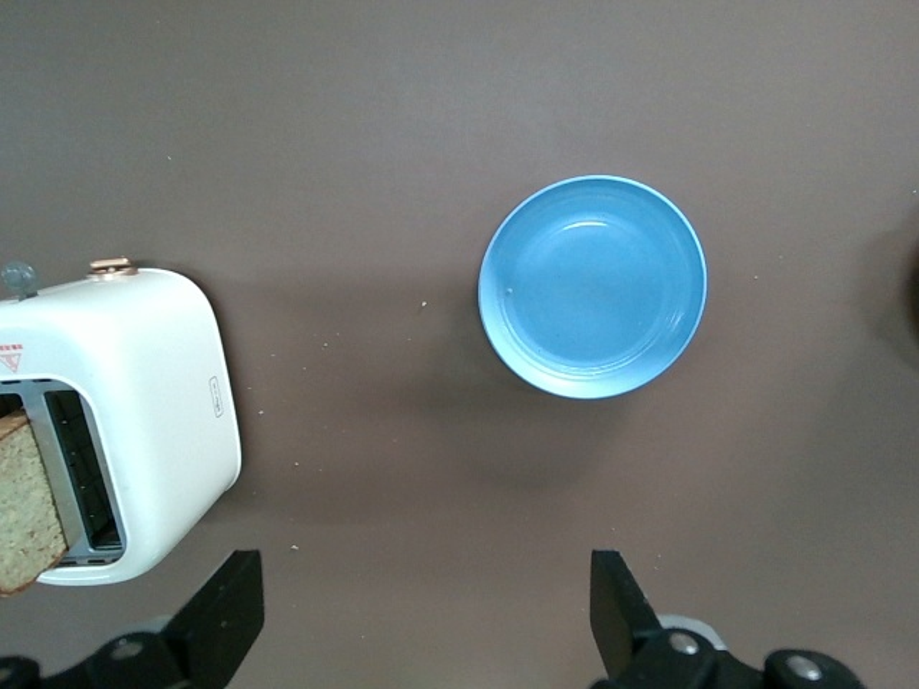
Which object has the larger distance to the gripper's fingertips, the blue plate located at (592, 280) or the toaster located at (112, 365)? blue plate
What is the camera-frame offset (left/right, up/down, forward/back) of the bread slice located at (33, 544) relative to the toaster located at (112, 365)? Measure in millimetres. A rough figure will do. 60 left, 126 down and 7 forward
